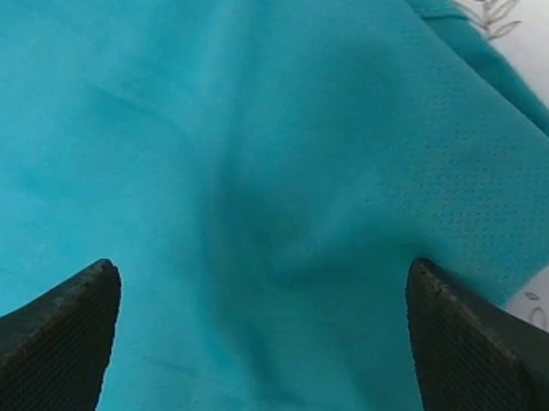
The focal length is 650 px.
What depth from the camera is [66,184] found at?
20.1cm

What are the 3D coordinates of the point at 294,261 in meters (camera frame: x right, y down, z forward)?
(0.005, 0.015, 0.173)

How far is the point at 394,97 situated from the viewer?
0.508 ft

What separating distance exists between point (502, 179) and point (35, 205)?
5.62 inches

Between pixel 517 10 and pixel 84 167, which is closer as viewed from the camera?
pixel 517 10

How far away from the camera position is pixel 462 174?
14.8 centimetres

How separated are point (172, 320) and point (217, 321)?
14mm

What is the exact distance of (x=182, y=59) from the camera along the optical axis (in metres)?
0.180

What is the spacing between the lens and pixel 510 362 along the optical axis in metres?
0.087

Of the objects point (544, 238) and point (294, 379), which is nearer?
point (544, 238)

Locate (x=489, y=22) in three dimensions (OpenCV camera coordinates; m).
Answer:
(0.057, -0.049, 0.170)

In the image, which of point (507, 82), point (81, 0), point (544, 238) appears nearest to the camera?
point (544, 238)

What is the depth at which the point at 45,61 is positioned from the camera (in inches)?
7.91

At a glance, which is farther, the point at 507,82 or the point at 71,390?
the point at 507,82

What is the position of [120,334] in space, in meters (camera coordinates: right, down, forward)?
(-0.047, 0.039, 0.196)

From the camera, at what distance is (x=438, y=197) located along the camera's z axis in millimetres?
151

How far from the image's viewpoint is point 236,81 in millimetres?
171

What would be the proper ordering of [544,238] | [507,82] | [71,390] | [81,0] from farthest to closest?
[81,0]
[507,82]
[544,238]
[71,390]

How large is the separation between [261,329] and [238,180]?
0.139 ft

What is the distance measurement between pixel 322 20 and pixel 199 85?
0.129 ft

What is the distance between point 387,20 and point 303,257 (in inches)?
2.52

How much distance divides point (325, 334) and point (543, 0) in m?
0.104

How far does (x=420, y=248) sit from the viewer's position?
156mm
